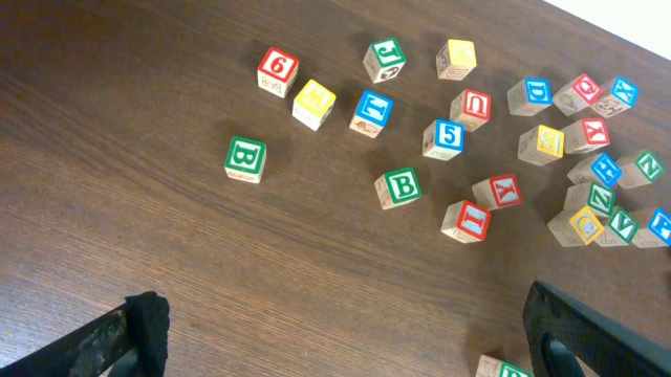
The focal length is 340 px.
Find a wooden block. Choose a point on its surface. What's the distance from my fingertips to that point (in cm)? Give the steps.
Where the fingertips would meet: pixel (332, 309), depth ≈ 9.5 cm
Wooden block: pixel (245, 158), depth ≈ 29.7 cm
Ahead = object depth - fingertip depth = 29.7 - 9.5 = 20.2 cm
Right of the fingertips ≈ -7.8 cm
Down from the fingertips ≈ -6.1 cm
Total distance = sqrt(ahead^2 + right^2 + down^2) = sqrt(20.2^2 + (-7.8)^2 + (-6.1)^2) = 22.5 cm
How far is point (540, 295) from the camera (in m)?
0.084
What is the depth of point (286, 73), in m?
0.324
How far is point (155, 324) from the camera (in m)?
0.085
